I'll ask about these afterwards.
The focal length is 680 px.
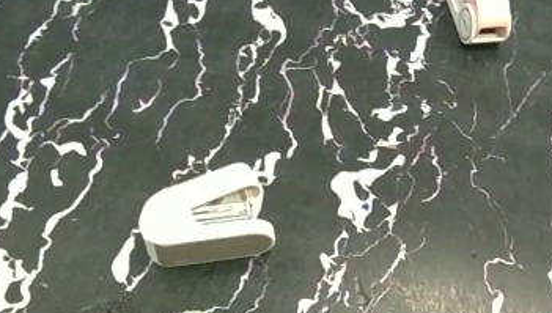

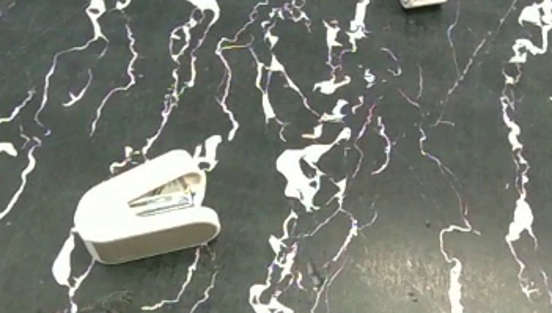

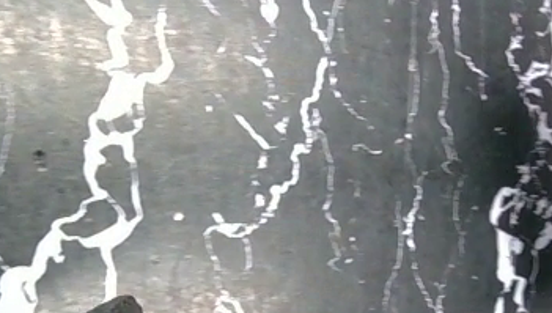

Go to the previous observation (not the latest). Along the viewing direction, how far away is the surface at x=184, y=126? The depth is 39.4 cm.
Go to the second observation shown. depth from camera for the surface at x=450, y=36 43.3 cm from the camera.
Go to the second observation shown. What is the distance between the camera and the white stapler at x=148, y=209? 33.9 cm, roughly.
